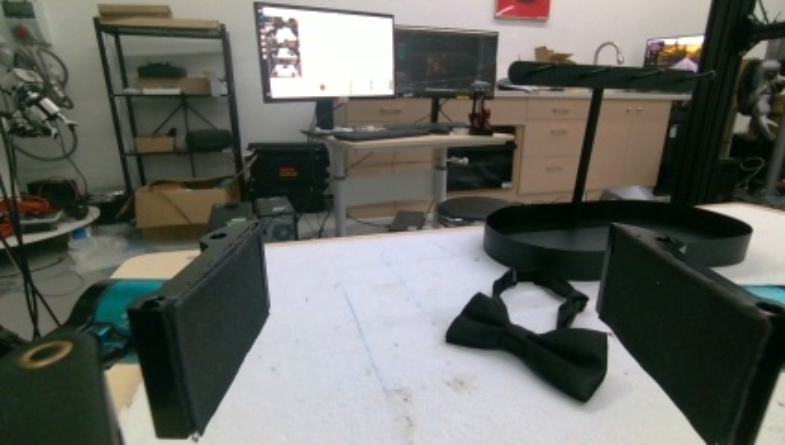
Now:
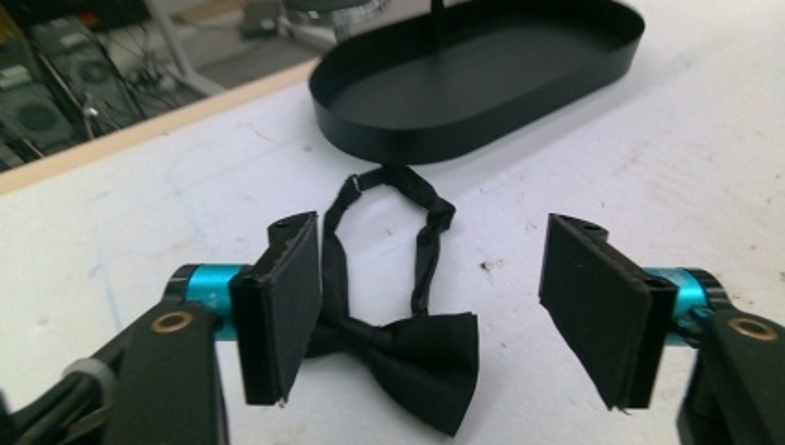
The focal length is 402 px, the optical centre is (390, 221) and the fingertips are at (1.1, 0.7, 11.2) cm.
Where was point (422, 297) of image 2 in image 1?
[564, 325]
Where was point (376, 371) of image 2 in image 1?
[529, 358]
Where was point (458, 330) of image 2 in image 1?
[592, 337]
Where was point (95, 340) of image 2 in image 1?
[338, 313]
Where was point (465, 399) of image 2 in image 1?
[596, 381]
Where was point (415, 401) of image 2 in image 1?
[558, 375]
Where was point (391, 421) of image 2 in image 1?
[538, 388]
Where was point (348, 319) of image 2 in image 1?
[511, 325]
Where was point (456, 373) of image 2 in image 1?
[589, 366]
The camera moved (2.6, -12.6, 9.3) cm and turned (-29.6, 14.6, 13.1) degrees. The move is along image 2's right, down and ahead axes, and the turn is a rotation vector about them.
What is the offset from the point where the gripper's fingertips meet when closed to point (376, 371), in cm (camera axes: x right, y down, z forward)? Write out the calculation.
Match in image 1: (529, 358)
Lens distortion: small
Without the rotation = (529, 358) rotated by (29.6, -14.6, -13.1) degrees = (420, 122)
Disparity in y = 122 - 371 = -249 px
Pixels from centre = 122 - 221 = -99 px
Depth = (focal length · move down - pixels from centre · move ahead) / disparity = (402 · (-12.6) - (-99) · 9.3) / (-249) = (-5065.2 - (-920.7)) / (-249) = -4144.5 / (-249) = 16.6 cm
Right of the camera = (x - centre x) · depth / focal length = (376 - 390) · 16.6 / 402 = -0.6 cm
Down from the camera = (y - centre y) · depth / focal length = (371 - 221) · 16.6 / 402 = 6.2 cm
From the fingertips = (right, down, depth) - fingertips = (-0.6, 6.2, 16.6) - (1.1, 0.7, 11.2) = (-1.7, 5.5, 5.4) cm
If I closed now, would that point be between the fingertips? no
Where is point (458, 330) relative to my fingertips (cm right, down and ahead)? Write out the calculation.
Match in image 1: (592, 337)
Lens distortion: small
Without the rotation = (592, 337) rotated by (29.6, -14.6, -13.1) degrees = (473, 90)
Disparity in y = 90 - 330 = -240 px
Pixels from centre = 90 - 221 = -131 px
Depth = (focal length · move down - pixels from centre · move ahead) / disparity = (402 · (-12.6) - (-131) · 9.3) / (-240) = (-5065.2 - (-1218.3)) / (-240) = -3846.9 / (-240) = 16.0 cm
Right of the camera = (x - centre x) · depth / focal length = (458 - 390) · 16.0 / 402 = 2.7 cm
Down from the camera = (y - centre y) · depth / focal length = (330 - 221) · 16.0 / 402 = 4.3 cm
From the fingertips = (right, down, depth) - fingertips = (2.7, 4.3, 16.0) - (1.1, 0.7, 11.2) = (1.6, 3.6, 4.8) cm
If I closed now, would that point be between the fingertips? no
